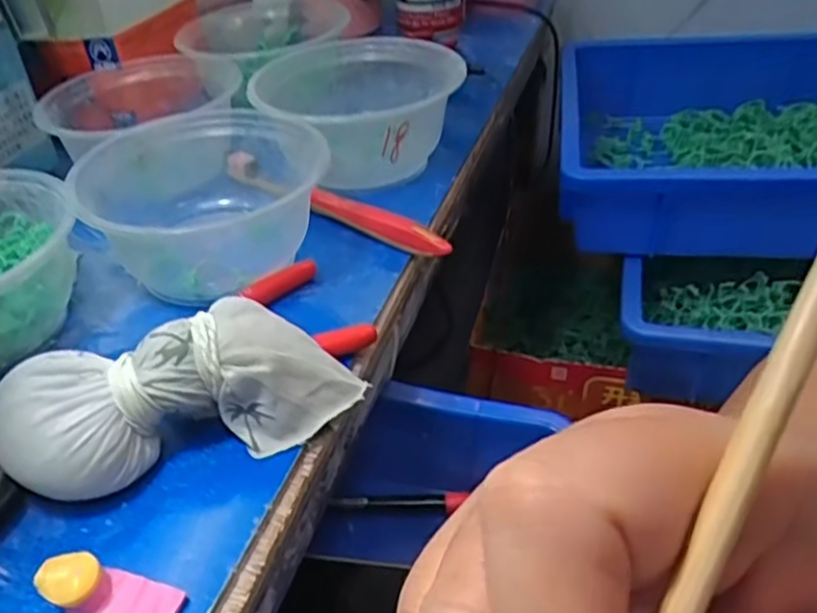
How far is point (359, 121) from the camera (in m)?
0.449
